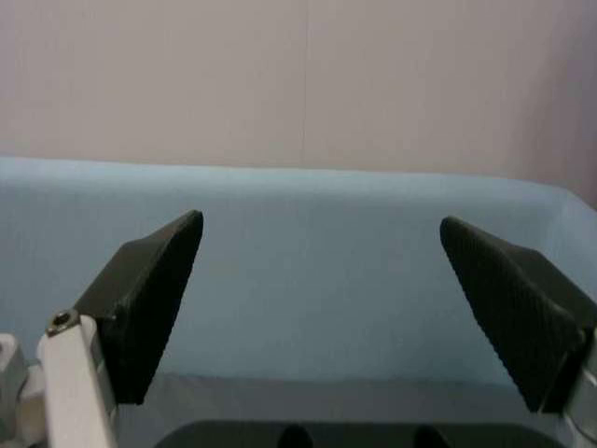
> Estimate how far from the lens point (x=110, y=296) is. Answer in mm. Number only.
80
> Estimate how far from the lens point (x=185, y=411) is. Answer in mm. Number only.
380
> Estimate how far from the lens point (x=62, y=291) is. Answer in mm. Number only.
368
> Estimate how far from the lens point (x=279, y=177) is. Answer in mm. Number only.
359
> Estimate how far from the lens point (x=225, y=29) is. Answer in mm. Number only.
419
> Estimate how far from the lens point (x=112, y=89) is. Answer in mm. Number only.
434
